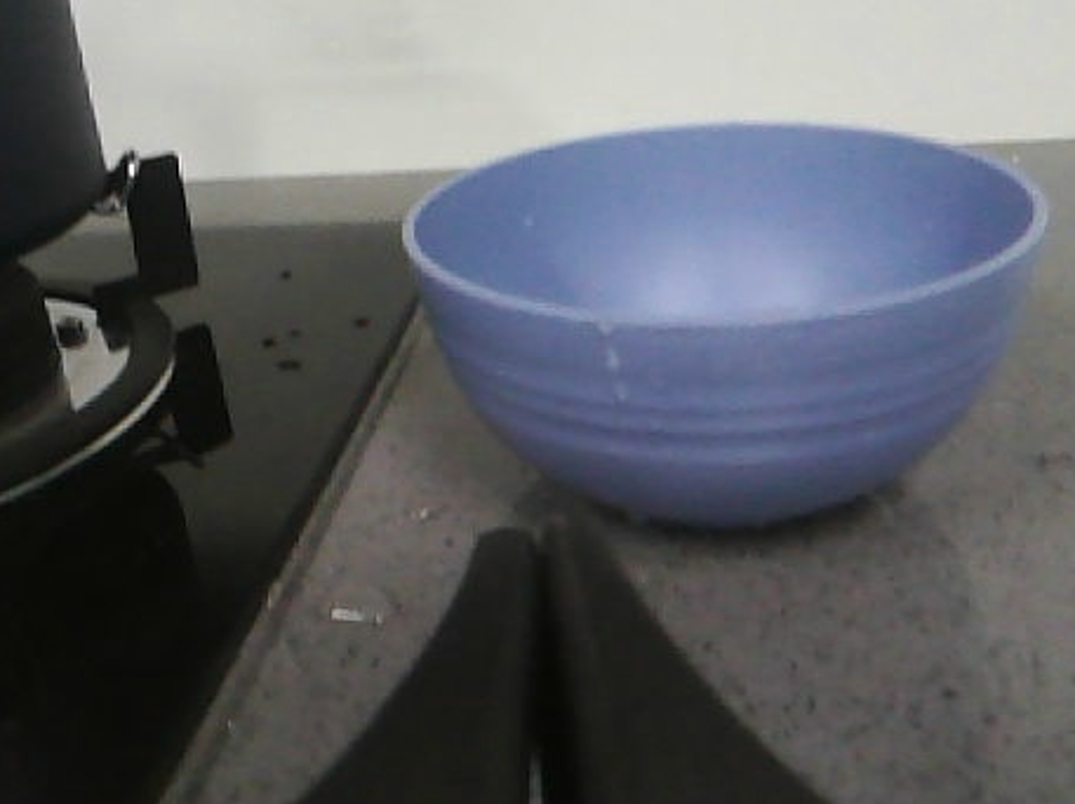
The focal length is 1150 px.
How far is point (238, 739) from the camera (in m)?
0.223
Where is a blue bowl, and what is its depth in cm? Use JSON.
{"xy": [720, 325], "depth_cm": 21.6}
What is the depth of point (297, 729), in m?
0.224
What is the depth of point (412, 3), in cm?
55.9
